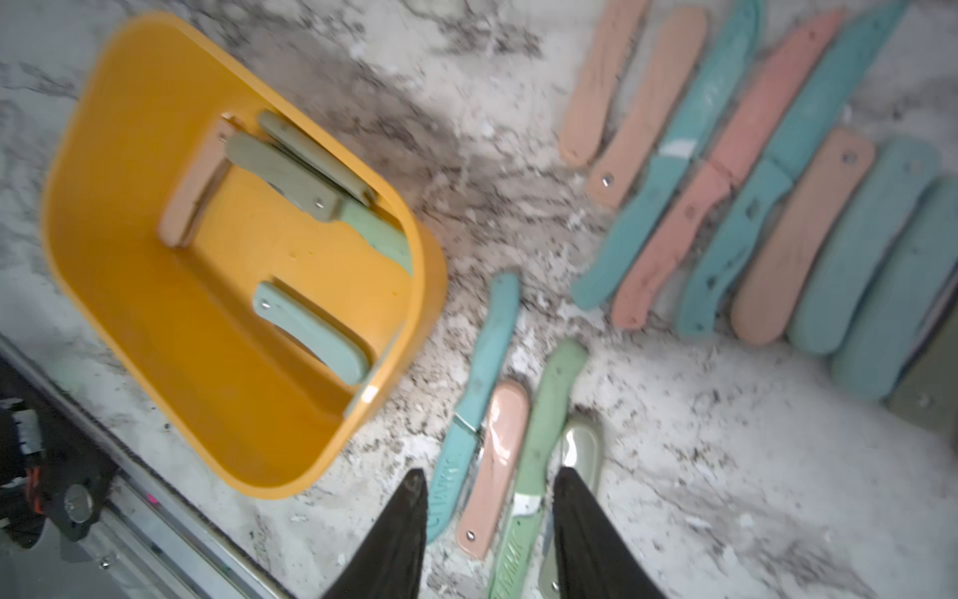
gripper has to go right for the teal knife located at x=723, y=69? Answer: Yes
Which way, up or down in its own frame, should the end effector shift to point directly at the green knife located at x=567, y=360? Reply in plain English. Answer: For pointing at the green knife located at x=567, y=360, the required vertical shift in the tool frame is down.
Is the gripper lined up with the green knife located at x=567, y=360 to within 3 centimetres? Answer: No
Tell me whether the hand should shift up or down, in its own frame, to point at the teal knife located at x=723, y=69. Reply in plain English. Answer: To aim directly at the teal knife located at x=723, y=69, the end effector must shift, in its own frame, up.
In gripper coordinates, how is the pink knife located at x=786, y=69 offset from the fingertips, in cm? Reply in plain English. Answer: It's 14.4 centimetres to the right, 10.7 centimetres up and 12.7 centimetres forward.
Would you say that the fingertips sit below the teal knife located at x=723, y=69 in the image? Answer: Yes.
